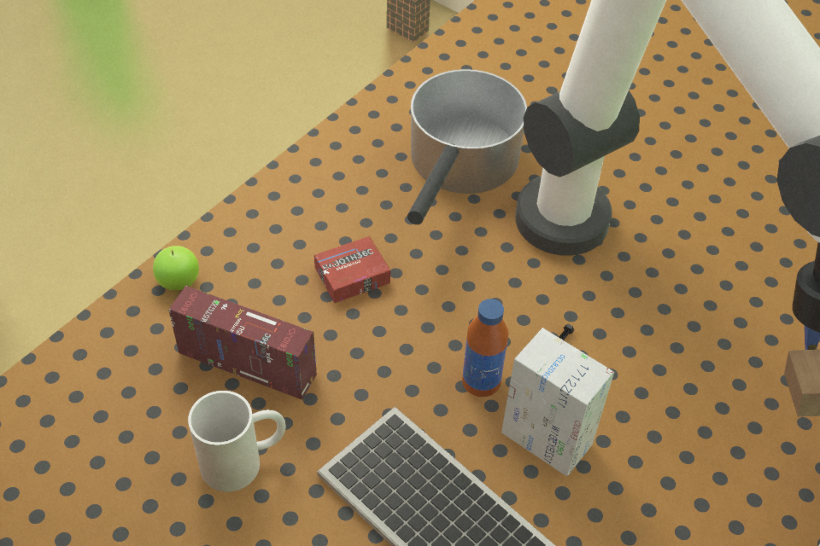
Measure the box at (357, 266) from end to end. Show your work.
Actual size ≈ 8.9 cm
Opposite edges: (322, 279), (383, 258)
Size in the image = √((383 - 322)² + (279 - 258)²) = 65 px
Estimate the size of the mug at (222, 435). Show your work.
Actual size ≈ 10.0 cm
Opposite edges: (190, 413), (258, 459)
Size in the image = √((258 - 190)² + (459 - 413)²) = 82 px
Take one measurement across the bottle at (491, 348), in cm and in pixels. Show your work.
Actual size ≈ 4.9 cm
Opposite edges: (465, 345), (506, 350)
Size in the image = √((506 - 465)² + (350 - 345)²) = 41 px
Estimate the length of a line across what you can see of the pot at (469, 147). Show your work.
Actual size ≈ 15.9 cm
Opposite edges: (411, 146), (520, 149)
Size in the image = √((520 - 411)² + (149 - 146)²) = 109 px
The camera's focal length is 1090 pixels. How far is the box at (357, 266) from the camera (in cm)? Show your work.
Depth = focal length × actual size / size in the image = 1090 × 8.9 / 65 = 149.2 cm
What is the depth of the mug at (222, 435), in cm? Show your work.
Depth = focal length × actual size / size in the image = 1090 × 10.0 / 82 = 132.9 cm
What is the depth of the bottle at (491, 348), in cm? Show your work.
Depth = focal length × actual size / size in the image = 1090 × 4.9 / 41 = 130.3 cm
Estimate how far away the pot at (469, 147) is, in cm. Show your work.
Depth = focal length × actual size / size in the image = 1090 × 15.9 / 109 = 159.0 cm
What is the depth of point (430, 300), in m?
1.481
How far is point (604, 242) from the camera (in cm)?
155.6
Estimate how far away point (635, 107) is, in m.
1.406
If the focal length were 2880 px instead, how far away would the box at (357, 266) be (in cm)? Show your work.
Depth = focal length × actual size / size in the image = 2880 × 8.9 / 65 = 394.3 cm
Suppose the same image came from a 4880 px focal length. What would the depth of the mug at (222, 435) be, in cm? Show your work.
Depth = focal length × actual size / size in the image = 4880 × 10.0 / 82 = 595.1 cm
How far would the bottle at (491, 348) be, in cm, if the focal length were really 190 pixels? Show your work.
Depth = focal length × actual size / size in the image = 190 × 4.9 / 41 = 22.7 cm
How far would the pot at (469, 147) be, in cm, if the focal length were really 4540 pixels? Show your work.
Depth = focal length × actual size / size in the image = 4540 × 15.9 / 109 = 662.3 cm
